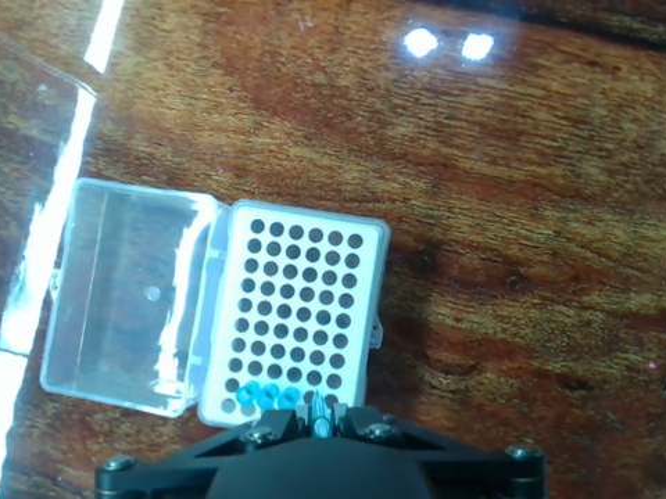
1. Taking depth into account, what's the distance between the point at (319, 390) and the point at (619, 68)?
26.3 centimeters
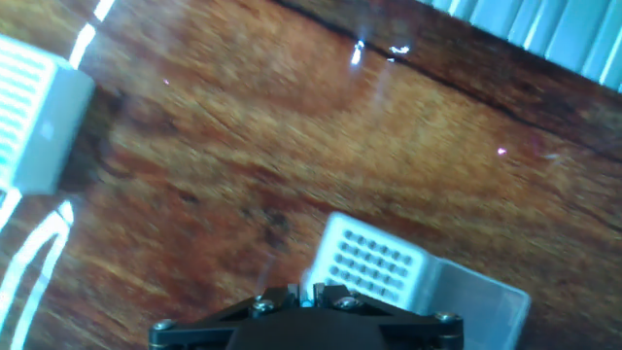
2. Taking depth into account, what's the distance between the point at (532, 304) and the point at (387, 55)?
26.9 centimeters
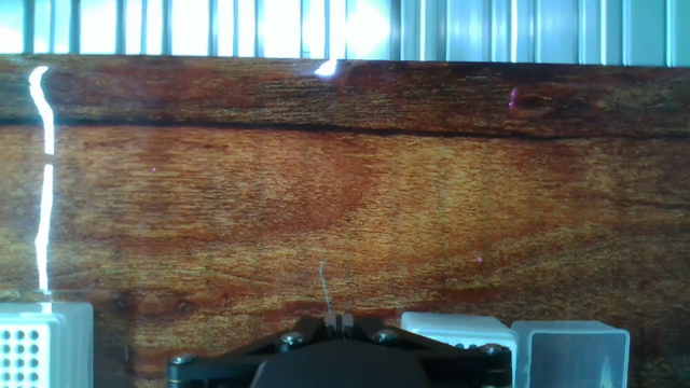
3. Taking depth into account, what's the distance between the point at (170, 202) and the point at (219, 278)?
7.9 centimeters
